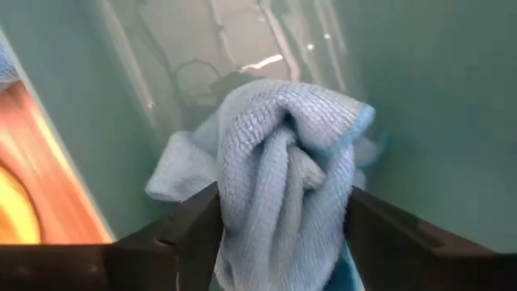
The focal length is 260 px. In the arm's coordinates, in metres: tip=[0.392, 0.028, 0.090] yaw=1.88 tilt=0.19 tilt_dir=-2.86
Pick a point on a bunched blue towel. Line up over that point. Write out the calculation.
Bunched blue towel: at (283, 178)
Going straight down, the gripper lands at: (285, 191)
Error right in the picture ≈ -0.002 m
Error up in the picture ≈ 0.012 m
Picture right, in the arm's axes = (cos(yaw), sin(yaw)) = (cos(1.88), sin(1.88)) = (-0.304, 0.953)
Picture up, in the arm's axes = (-sin(yaw), cos(yaw)) = (-0.953, -0.304)
Move = error right × picture right + error up × picture up = -0.002 × (-0.304, 0.953) + 0.012 × (-0.953, -0.304) = (-0.011, -0.006) m
Target = tip + move = (0.392, 0.028) + (-0.011, -0.006) = (0.381, 0.022) m
Distance to move = √((-0.011)² + (-0.006)²) = 0.013 m
Lined up before moving (within 0.02 m)? 0.013 < 0.02, so yes
